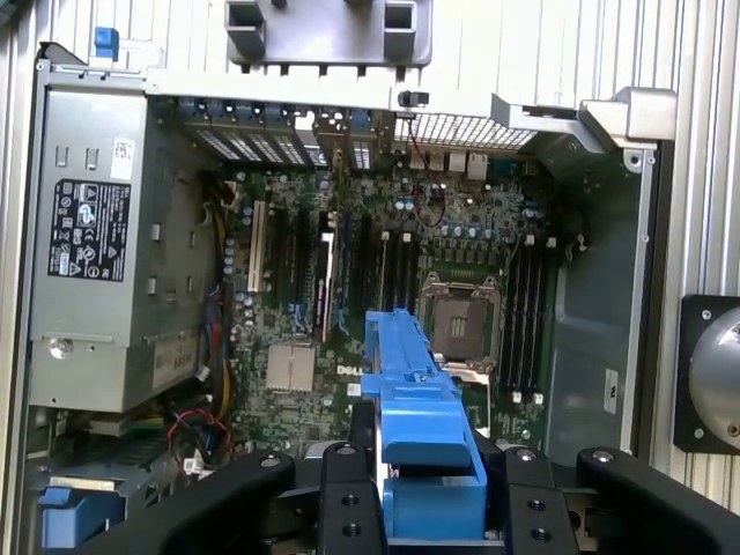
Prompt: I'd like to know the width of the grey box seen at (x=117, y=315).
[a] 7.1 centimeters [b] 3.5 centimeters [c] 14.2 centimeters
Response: [c]

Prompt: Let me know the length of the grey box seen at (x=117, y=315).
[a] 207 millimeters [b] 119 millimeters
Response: [a]

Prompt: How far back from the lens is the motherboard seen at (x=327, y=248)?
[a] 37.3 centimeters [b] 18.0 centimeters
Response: [a]

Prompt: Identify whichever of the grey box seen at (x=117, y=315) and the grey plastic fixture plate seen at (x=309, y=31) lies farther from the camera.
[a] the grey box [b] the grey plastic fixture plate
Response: [b]

